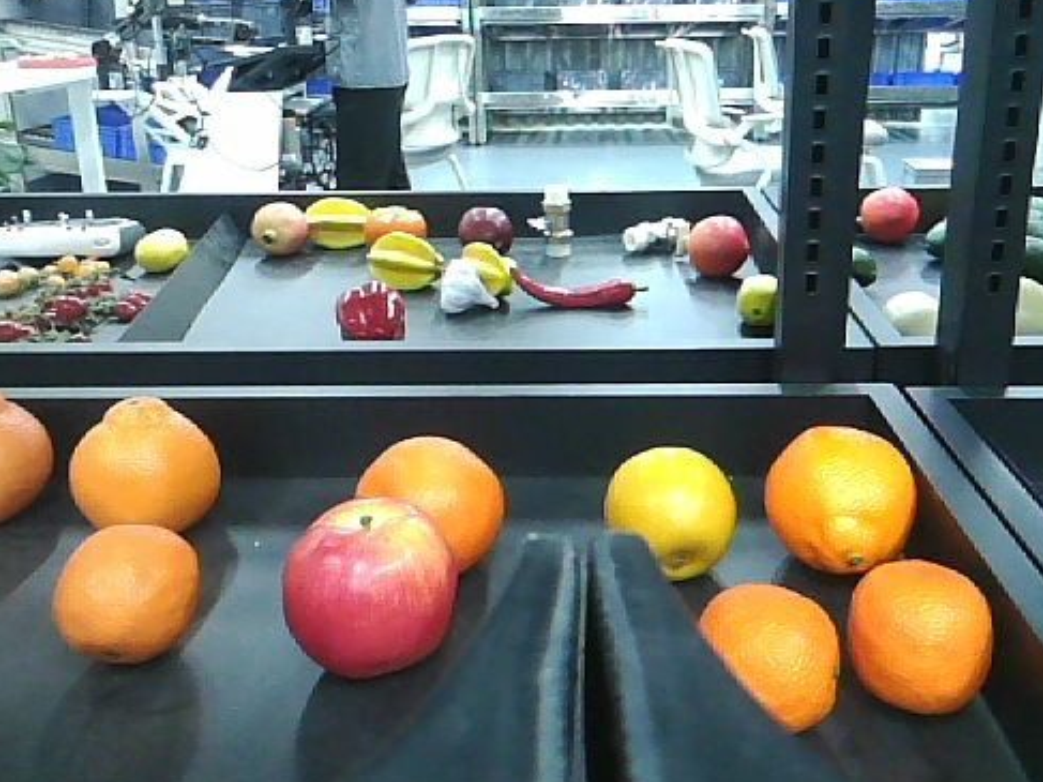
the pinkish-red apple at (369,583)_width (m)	0.092
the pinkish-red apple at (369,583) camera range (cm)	55.9
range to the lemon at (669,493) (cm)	65.8
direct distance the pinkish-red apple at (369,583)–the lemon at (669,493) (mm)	197
